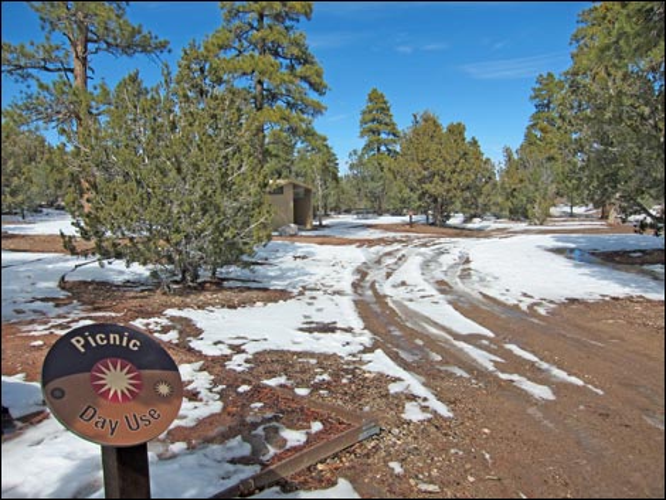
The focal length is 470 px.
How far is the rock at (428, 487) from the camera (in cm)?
252.1
